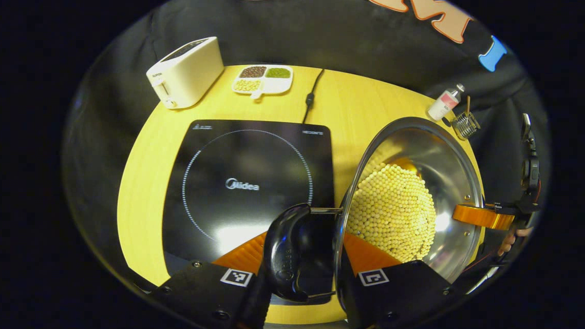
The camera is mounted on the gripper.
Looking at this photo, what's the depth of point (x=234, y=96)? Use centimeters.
36.2 cm.
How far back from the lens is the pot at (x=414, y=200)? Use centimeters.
17.3 cm.
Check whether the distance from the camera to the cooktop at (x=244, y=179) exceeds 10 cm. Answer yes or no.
Yes.
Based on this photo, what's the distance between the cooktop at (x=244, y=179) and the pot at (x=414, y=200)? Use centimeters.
24.0 cm.
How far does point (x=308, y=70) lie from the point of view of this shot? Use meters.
0.426 m.
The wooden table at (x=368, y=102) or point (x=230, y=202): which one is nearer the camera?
Point (x=230, y=202).
